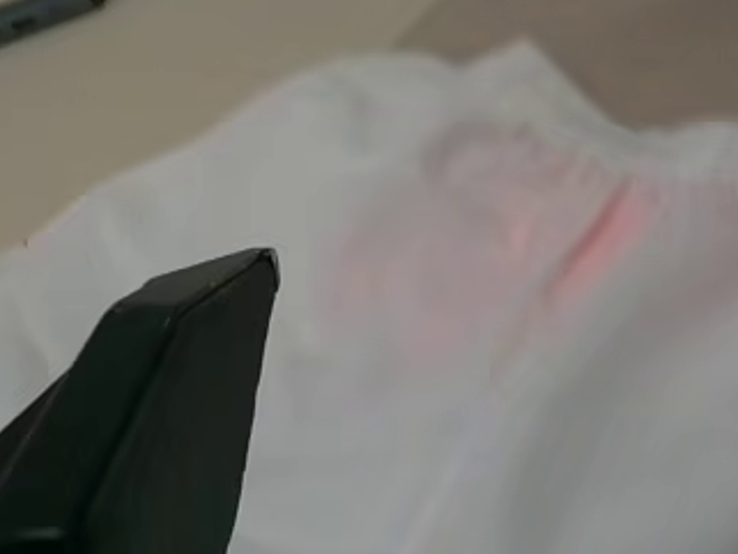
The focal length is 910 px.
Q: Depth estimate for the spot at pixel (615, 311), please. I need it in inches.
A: 9.1 in
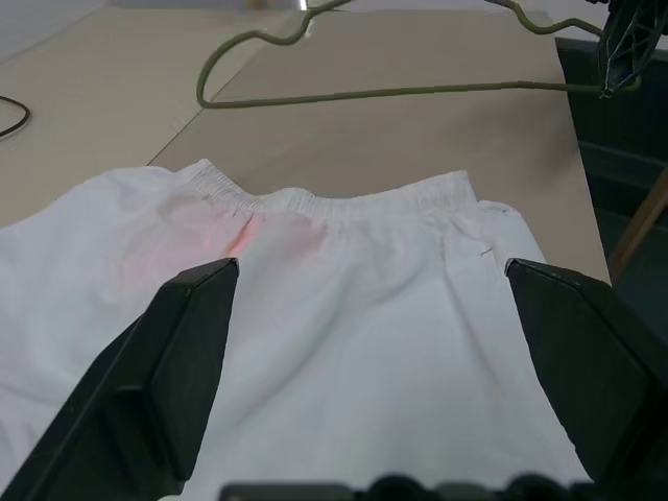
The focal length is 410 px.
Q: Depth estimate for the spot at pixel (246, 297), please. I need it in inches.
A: 9.2 in
